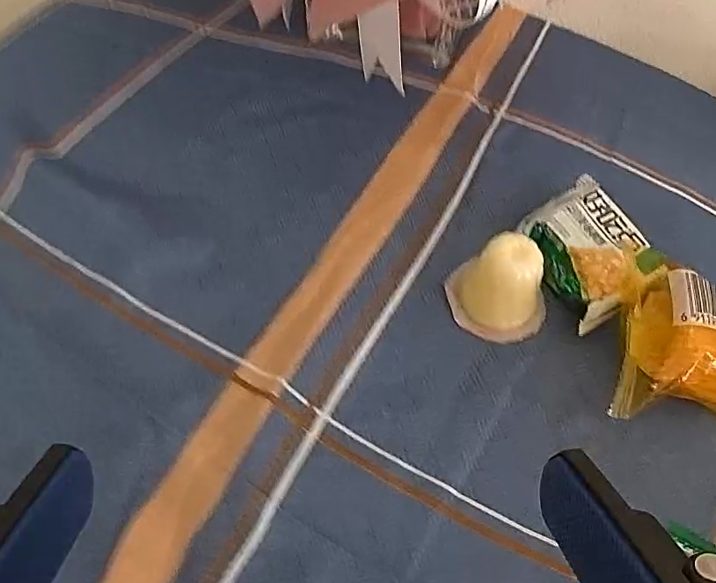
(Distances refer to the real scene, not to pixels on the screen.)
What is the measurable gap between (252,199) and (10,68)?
285 millimetres

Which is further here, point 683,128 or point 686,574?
point 683,128

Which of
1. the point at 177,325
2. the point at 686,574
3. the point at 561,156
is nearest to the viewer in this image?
the point at 686,574

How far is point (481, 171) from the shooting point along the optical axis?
0.297m

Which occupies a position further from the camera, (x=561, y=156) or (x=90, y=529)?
(x=561, y=156)

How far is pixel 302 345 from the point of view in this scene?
0.235 meters

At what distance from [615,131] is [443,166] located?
13.6 centimetres

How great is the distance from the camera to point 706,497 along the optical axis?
20.1 cm

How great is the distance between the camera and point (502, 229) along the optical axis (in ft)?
0.904

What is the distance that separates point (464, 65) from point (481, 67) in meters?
0.012

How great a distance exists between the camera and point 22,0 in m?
0.655

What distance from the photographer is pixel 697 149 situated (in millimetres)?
328

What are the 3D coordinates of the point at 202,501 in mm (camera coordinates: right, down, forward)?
(-59, 82, 194)

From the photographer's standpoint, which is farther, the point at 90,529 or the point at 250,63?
the point at 250,63

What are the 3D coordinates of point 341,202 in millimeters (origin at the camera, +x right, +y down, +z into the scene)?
(-8, -47, 280)

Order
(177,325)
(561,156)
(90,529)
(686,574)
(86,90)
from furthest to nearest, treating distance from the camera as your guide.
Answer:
1. (86,90)
2. (561,156)
3. (177,325)
4. (90,529)
5. (686,574)

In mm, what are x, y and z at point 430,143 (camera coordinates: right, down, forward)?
(43, -87, 308)

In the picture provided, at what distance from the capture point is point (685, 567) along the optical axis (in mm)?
69

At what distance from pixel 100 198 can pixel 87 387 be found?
0.117 metres

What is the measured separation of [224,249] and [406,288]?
91 mm

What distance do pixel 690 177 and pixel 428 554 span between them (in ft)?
0.949

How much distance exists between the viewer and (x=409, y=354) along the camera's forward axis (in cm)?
23.6

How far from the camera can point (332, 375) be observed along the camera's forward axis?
0.227 m
